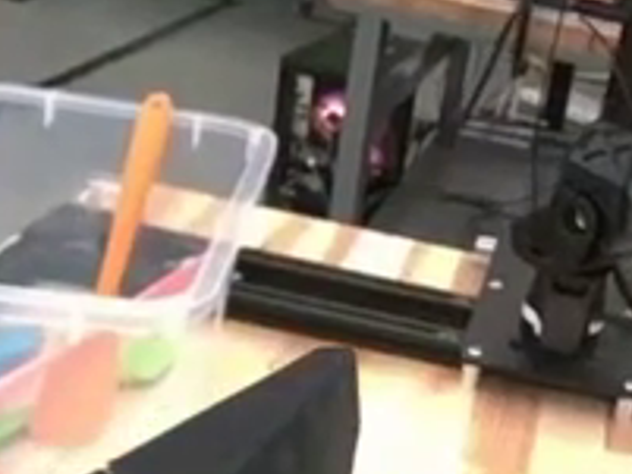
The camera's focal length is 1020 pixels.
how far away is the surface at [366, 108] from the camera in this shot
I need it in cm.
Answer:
215.5cm.
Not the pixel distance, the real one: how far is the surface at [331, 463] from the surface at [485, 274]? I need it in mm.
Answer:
679mm.
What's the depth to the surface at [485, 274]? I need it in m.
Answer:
0.765m.
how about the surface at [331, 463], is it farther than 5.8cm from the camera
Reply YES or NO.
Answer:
YES.
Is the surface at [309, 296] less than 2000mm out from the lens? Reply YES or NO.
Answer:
YES.
